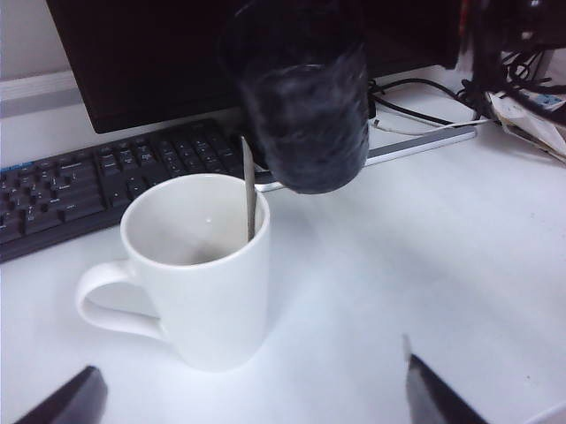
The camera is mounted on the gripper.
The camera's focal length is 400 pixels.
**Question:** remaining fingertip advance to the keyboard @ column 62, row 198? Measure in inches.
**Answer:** Approximately 11.4 in

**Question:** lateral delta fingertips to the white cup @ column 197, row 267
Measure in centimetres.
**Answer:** Left: 3.9 cm

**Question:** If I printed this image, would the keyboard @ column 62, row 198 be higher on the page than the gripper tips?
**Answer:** Yes

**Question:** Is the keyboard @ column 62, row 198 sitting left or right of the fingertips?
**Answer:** Left

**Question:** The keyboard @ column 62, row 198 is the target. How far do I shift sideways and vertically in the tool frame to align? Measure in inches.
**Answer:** Left: 8.6 in / down: 4.0 in

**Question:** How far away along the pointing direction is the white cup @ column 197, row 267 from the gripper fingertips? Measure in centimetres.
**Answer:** Approximately 10.2 cm

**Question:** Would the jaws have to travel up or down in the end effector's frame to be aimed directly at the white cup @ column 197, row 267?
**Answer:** Down

